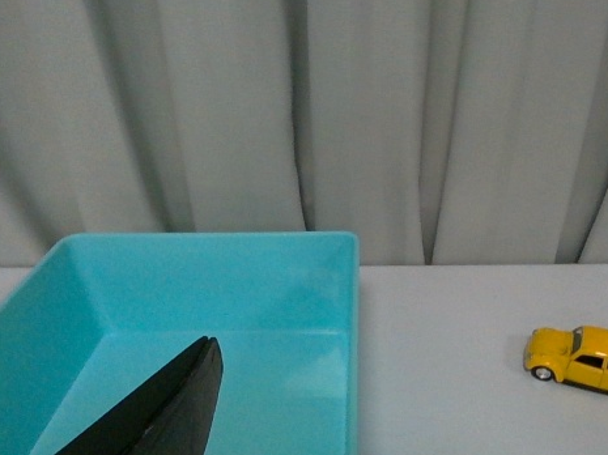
fingertip move to the toy at x=586, y=362	Right 158mm, down 225mm and forward 225mm
